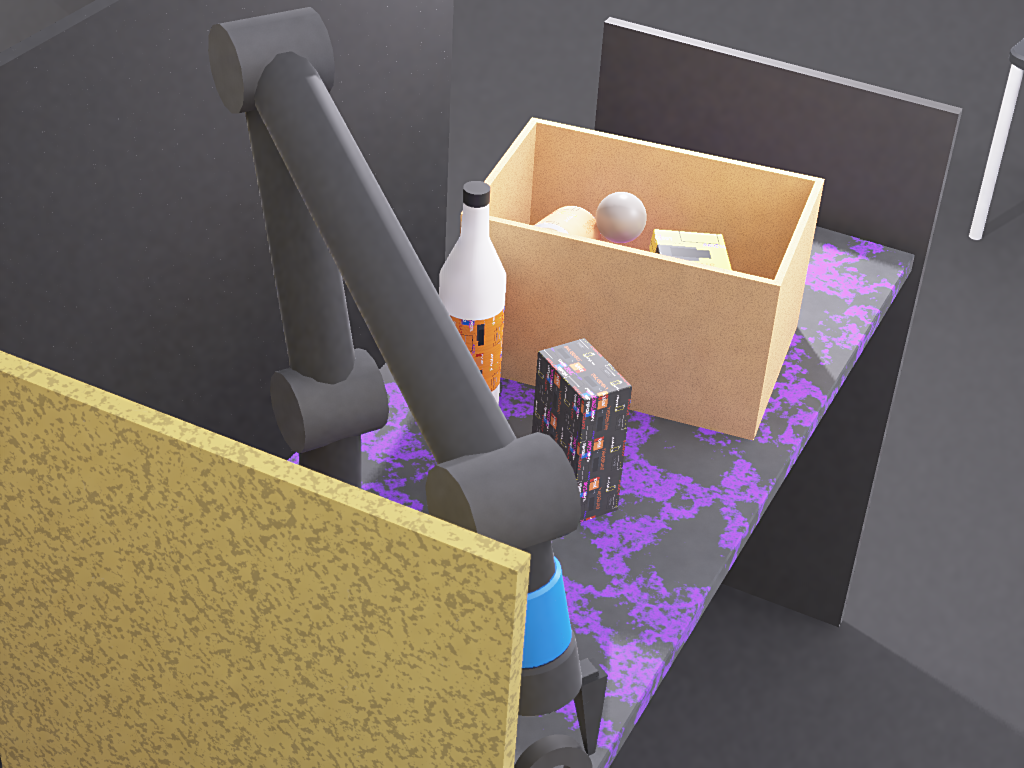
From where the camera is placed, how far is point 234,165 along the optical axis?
211.3cm

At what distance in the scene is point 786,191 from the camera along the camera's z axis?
210.3 centimetres

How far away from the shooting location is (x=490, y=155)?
160.61 inches

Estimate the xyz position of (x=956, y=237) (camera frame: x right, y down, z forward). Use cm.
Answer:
(101.8, -33.6, 388.5)

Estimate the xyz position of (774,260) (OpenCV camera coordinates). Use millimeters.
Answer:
(335, -158, 2163)

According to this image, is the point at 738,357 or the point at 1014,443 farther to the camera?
the point at 1014,443

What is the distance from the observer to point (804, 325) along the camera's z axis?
222.0cm

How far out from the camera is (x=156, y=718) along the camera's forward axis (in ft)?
4.77

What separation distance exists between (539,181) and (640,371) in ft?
1.11

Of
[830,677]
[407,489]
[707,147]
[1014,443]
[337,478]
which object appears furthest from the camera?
[1014,443]

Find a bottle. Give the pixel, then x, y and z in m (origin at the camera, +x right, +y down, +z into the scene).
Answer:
[476,286], at (-0.040, -0.109, 1.902)

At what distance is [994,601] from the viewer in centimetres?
291.6

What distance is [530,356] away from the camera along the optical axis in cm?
205.9

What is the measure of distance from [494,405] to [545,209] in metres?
0.91

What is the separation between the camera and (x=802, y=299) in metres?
2.27

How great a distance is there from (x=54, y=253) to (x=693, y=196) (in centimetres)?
79.6

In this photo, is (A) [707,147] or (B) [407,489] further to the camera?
(A) [707,147]

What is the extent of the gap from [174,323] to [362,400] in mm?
503
